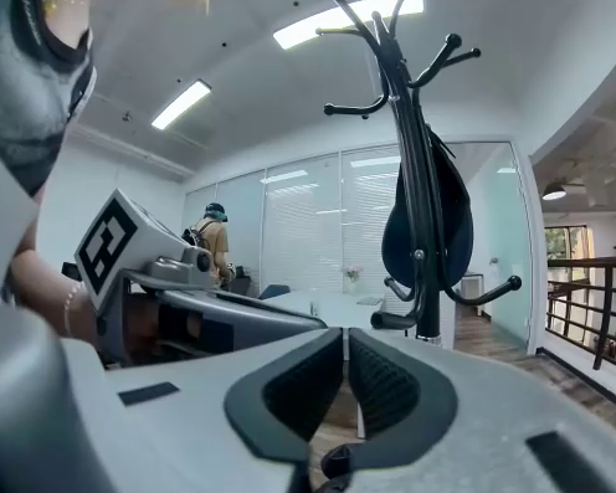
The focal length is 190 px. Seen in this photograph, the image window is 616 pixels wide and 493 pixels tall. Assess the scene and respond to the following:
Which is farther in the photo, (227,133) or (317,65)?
(227,133)

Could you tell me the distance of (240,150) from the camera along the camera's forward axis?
301.9 centimetres

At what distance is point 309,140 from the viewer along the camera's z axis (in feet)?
7.750

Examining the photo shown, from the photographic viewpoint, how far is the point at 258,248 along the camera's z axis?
8.309ft

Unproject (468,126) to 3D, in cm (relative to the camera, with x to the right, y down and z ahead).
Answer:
(172.8, -135.9, 134.8)

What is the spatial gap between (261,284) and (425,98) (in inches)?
124.02

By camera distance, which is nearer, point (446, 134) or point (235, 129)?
point (446, 134)

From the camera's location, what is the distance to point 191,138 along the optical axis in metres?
3.174

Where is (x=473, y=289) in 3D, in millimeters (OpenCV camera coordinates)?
(2972, 858, 2547)

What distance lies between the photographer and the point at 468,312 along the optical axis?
2.550 metres

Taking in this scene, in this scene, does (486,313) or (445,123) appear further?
(486,313)

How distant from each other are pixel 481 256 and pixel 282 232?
119.42 inches

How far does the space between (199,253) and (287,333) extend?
11.7 cm

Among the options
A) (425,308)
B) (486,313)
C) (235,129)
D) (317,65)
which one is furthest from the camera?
(235,129)

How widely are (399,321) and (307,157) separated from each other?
252.7 centimetres

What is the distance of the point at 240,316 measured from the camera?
0.347 feet

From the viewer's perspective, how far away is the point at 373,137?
193.2 centimetres

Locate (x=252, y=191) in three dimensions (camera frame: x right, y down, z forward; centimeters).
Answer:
(-83.8, -80.1, 273.6)

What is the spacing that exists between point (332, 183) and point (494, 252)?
2.420 meters

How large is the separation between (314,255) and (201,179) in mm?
2928

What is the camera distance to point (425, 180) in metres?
0.208

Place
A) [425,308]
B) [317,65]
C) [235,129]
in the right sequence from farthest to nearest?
[235,129] > [317,65] > [425,308]

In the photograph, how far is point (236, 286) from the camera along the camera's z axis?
7.812ft
